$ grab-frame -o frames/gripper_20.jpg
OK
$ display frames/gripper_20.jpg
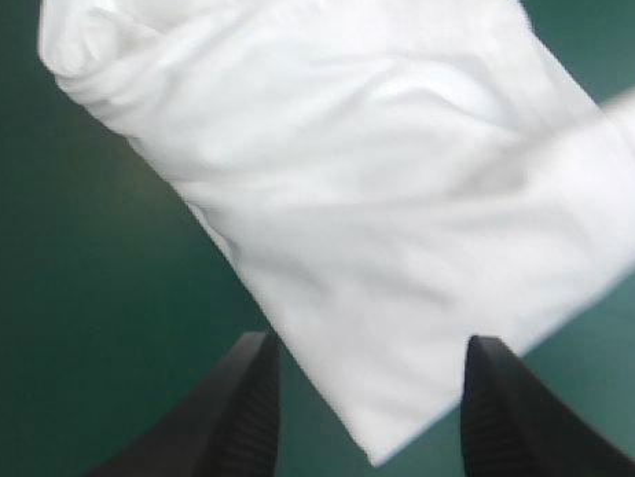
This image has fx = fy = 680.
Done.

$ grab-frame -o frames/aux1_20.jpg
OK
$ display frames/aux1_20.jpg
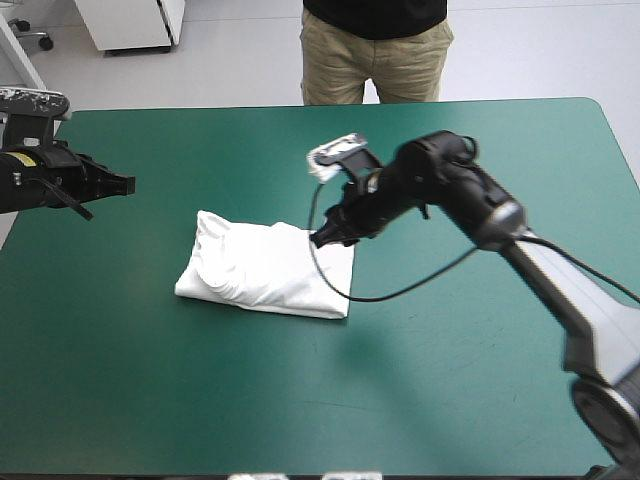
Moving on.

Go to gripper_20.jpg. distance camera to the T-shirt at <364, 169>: 28 cm
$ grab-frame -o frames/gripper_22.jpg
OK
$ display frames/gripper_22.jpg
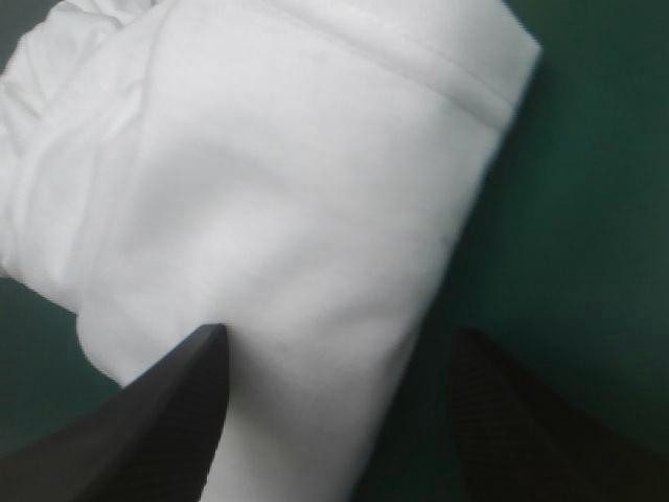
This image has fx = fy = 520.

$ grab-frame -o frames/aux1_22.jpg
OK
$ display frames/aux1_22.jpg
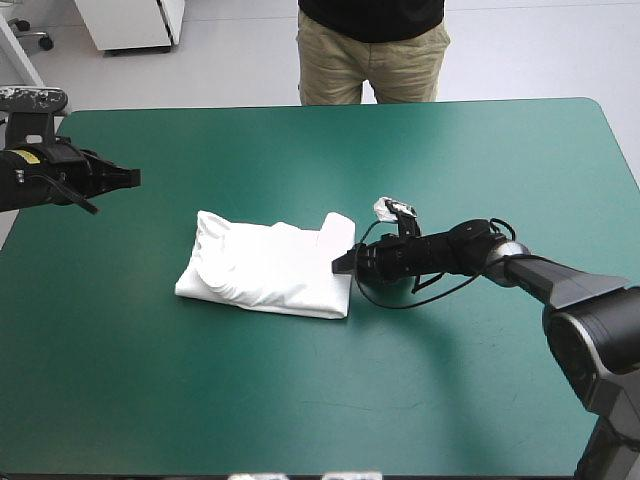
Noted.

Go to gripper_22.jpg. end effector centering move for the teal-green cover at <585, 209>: Right 5 cm; up 4 cm
